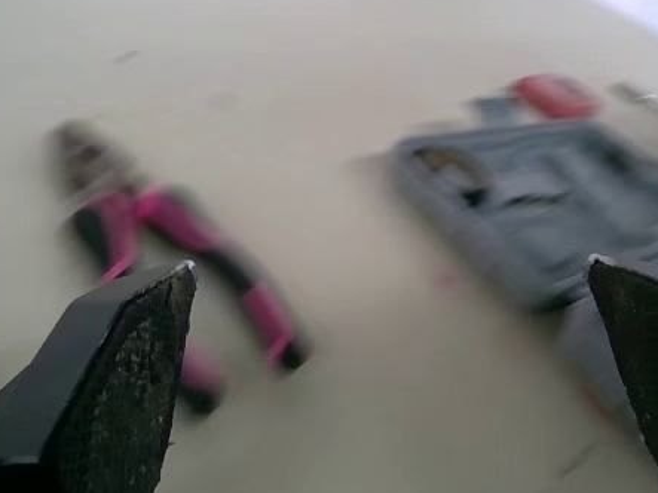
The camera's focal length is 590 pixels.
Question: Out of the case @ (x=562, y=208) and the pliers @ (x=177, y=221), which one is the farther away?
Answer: case

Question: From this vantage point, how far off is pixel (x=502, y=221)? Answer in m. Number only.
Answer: 0.285

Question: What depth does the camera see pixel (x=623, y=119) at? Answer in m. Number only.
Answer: 0.463

